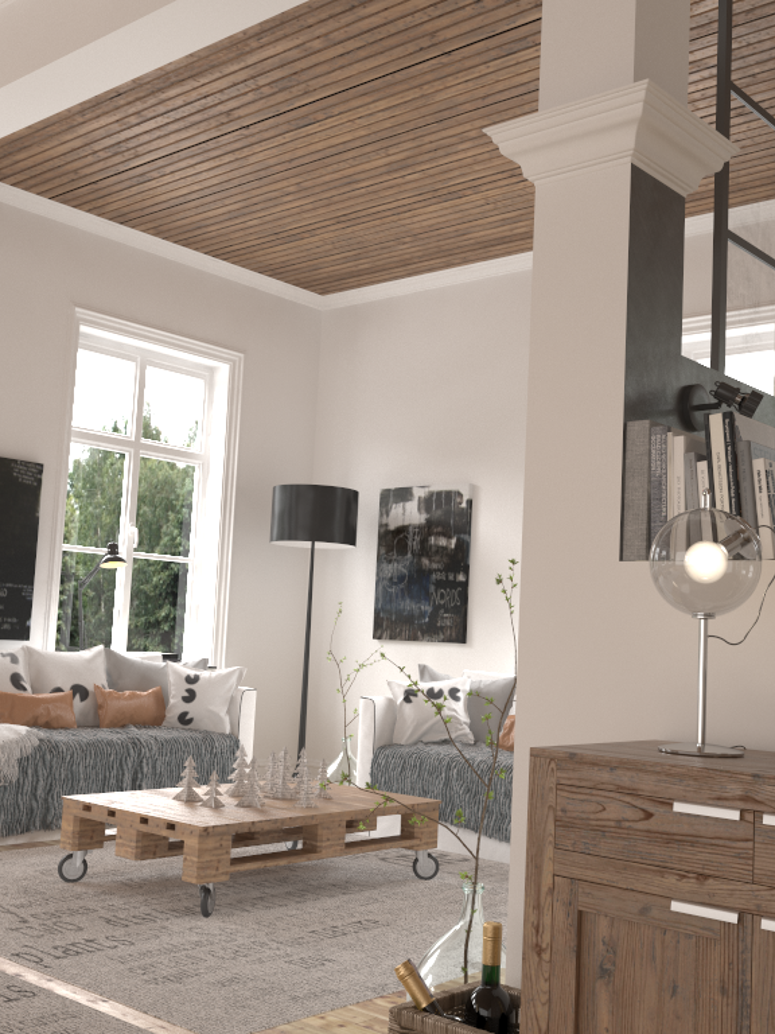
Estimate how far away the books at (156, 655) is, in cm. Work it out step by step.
Edge pixels: (125, 655), (181, 656)
Real size ~ 31.2 cm
Apparent size = sqrt((181 - 125)**2 + (656 - 655)**2) = 56 px
Focal length ~ 1190 px
Depth = focal length * real size / apparent size = 1190 * 31.2 / 56 = 663.0 cm
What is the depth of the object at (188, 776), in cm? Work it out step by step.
Edge pixels: (191, 754), (175, 800)
Real size ~ 17.3 cm
Apparent size = sqrt((191 - 175)**2 + (800 - 754)**2) = 49 px
Depth = focal length * real size / apparent size = 1190 * 17.3 / 49 = 420.1 cm
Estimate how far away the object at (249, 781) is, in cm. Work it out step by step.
Edge pixels: (249, 760), (257, 808)
Real size ~ 17.4 cm
Apparent size = sqrt((257 - 249)**2 + (808 - 760)**2) = 49 px
Depth = focal length * real size / apparent size = 1190 * 17.4 / 49 = 422.6 cm
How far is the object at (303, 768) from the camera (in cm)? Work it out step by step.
Edge pixels: (302, 749), (310, 791)
Real size ~ 16.9 cm
Apparent size = sqrt((310 - 302)**2 + (791 - 749)**2) = 43 px
Depth = focal length * real size / apparent size = 1190 * 16.9 / 43 = 467.7 cm
